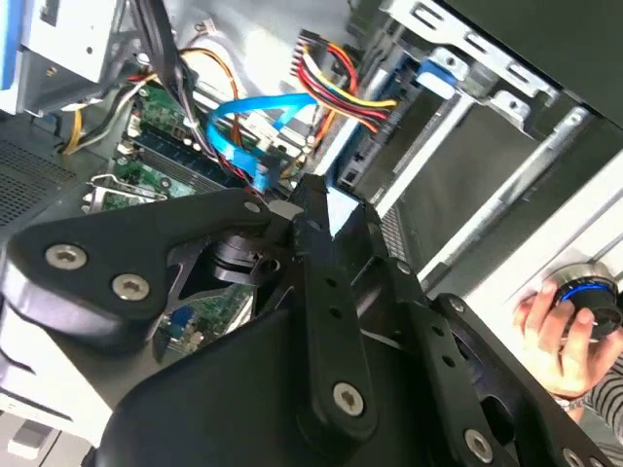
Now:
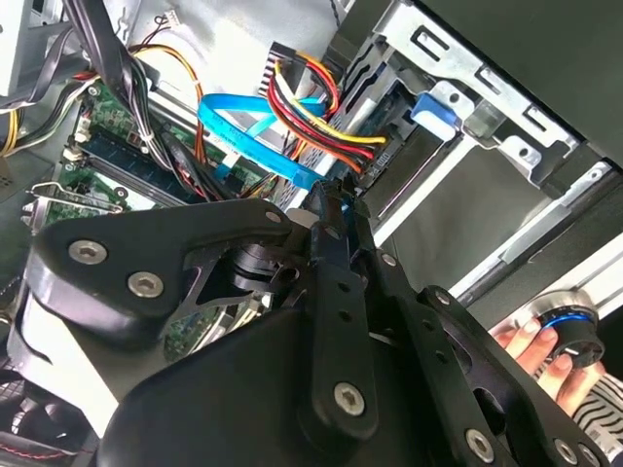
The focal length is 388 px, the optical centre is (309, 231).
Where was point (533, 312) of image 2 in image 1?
[552, 284]
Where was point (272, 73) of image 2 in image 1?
[300, 55]
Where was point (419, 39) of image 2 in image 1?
[417, 12]
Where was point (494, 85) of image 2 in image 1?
[482, 46]
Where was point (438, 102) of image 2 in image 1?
[438, 67]
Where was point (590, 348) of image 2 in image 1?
[608, 318]
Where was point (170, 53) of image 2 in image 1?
[209, 54]
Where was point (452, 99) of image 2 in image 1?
[449, 63]
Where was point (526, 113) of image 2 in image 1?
[509, 68]
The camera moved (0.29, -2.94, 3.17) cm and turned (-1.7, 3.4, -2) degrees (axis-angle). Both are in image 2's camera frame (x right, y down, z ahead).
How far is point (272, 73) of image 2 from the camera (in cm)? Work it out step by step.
In image 1: (300, 55)
Lens distortion: small
Without the rotation = (300, 55) rotated by (1.7, -3.4, 2) degrees = (283, 40)
Parallax in y = 40 - 73 = -33 px
Pixels from centre = 40 - 231 = -191 px
Depth = (focal length * move down - pixels from centre * move ahead) / parallax = (388 * (-2.94) - (-191) * 3.17) / (-33) = (-1140.72 - (-605.47)) / (-33) = -535.25 / (-33) = 16.2 cm
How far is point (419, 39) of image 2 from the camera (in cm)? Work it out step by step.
In image 1: (417, 12)
Lens distortion: small
Without the rotation = (417, 12) rotated by (1.7, -3.4, 2) degrees = (402, 4)
Parallax in y = 4 - 39 = -35 px
Pixels from centre = 4 - 231 = -227 px
Depth = (focal length * move down - pixels from centre * move ahead) / parallax = (388 * (-2.94) - (-227) * 3.17) / (-35) = (-1140.72 - (-719.59)) / (-35) = -421.13 / (-35) = 12.0 cm
